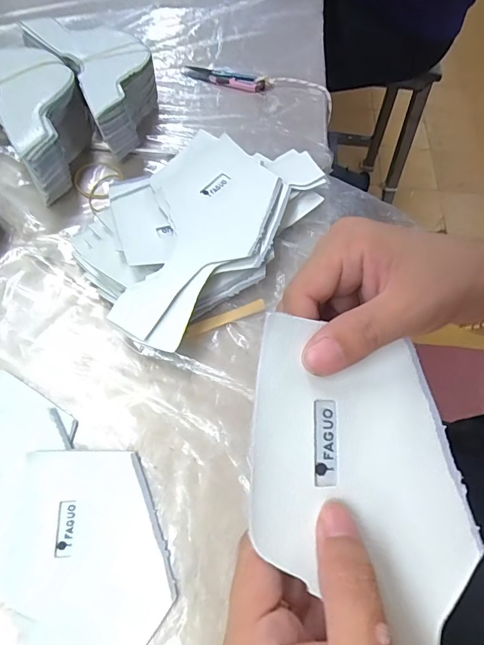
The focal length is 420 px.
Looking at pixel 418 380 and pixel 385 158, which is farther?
pixel 385 158

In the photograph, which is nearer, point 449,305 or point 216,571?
point 449,305

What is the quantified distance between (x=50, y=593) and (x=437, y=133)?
1765mm

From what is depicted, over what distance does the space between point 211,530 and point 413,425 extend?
17.5cm

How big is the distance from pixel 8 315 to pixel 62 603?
221 millimetres

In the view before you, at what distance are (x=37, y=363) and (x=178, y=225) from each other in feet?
0.542

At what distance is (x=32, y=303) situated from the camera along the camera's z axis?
36.4 cm

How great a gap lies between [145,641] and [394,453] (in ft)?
0.676

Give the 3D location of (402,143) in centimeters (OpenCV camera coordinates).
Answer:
(40.9, -45.6, 107.7)

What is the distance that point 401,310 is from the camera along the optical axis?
0.180 m

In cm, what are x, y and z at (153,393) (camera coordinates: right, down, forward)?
(-7.1, 5.7, 33.7)

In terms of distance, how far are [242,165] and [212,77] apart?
0.591 feet

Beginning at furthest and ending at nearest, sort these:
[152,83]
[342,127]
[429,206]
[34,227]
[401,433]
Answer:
[342,127]
[429,206]
[152,83]
[34,227]
[401,433]

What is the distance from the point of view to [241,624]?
14.6 cm

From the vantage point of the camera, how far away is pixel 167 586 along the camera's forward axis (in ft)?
0.919

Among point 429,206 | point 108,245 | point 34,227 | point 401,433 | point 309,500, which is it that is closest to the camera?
point 309,500

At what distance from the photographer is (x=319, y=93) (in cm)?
51.2

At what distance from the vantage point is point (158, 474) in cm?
31.2

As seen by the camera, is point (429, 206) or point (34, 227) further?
point (429, 206)

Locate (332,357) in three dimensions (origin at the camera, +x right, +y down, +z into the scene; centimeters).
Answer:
(3.8, 1.4, 17.5)

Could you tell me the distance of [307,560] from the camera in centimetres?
16.5

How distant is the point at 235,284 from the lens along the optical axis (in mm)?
371

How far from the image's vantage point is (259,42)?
21.52 inches
